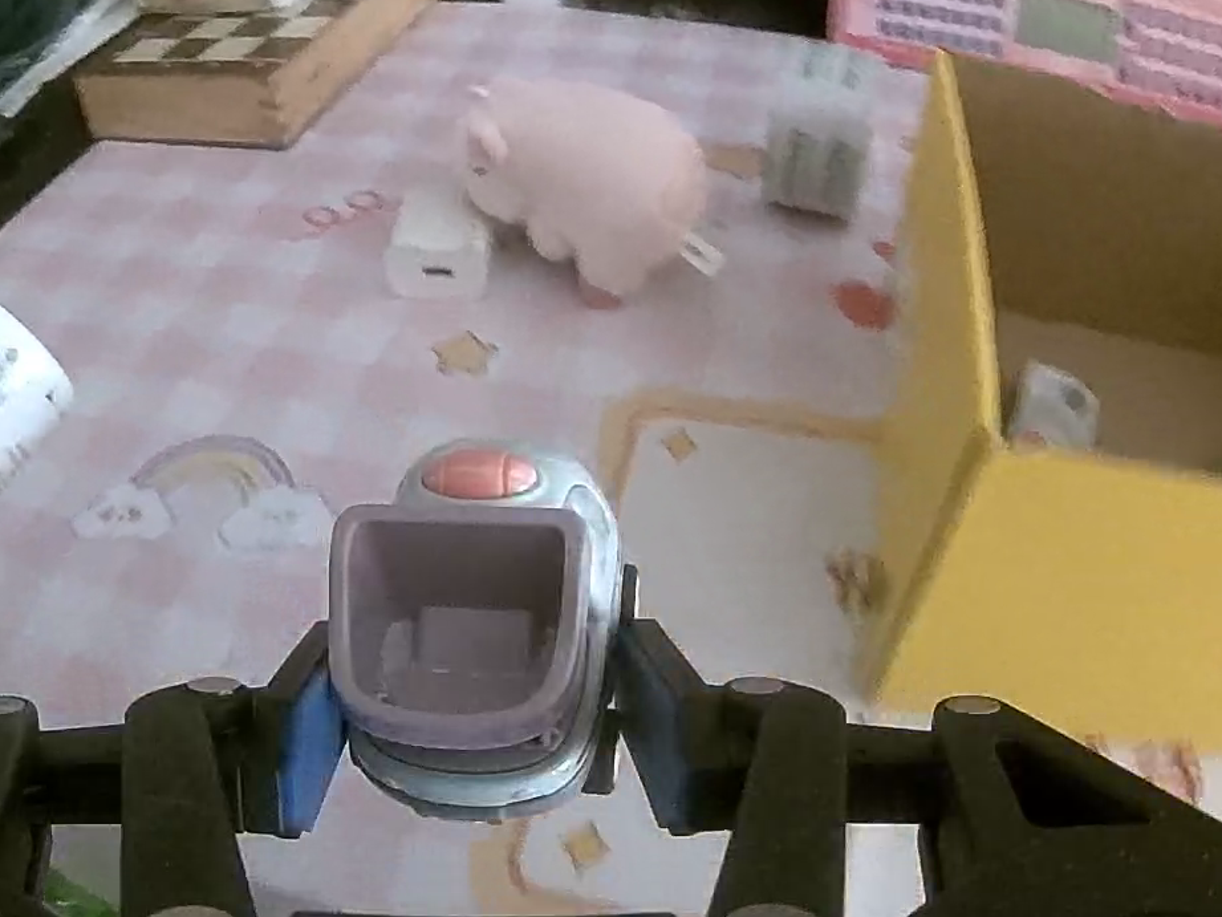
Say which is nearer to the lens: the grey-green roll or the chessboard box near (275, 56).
The grey-green roll is closer to the camera.
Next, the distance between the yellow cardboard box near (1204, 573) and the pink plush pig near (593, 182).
I get 26.8 centimetres.
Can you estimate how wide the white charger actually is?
Close to 4.5 centimetres.
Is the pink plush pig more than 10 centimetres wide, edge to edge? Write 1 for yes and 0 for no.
0
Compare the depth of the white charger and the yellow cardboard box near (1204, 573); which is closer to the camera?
The yellow cardboard box, by the look of it.
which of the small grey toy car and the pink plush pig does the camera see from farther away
It's the pink plush pig.
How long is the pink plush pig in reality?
I'd guess 12.3 centimetres.
